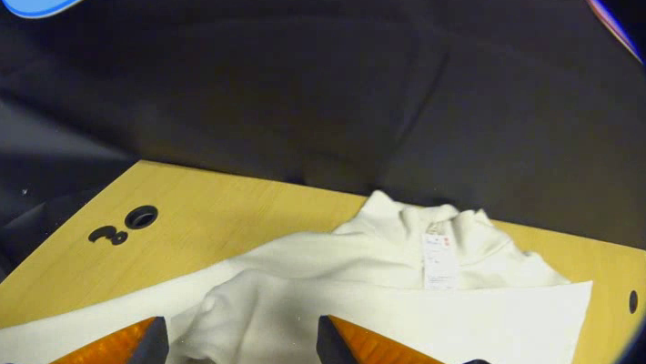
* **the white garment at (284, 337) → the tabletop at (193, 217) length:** 23.2 cm
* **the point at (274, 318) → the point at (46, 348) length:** 26.7 cm
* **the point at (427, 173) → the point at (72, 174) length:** 66.7 cm
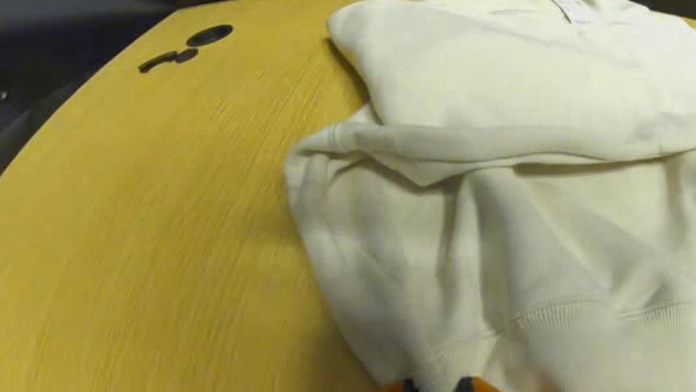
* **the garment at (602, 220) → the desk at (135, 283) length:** 23.2 cm
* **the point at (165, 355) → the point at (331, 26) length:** 28.1 cm
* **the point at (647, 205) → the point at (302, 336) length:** 17.3 cm
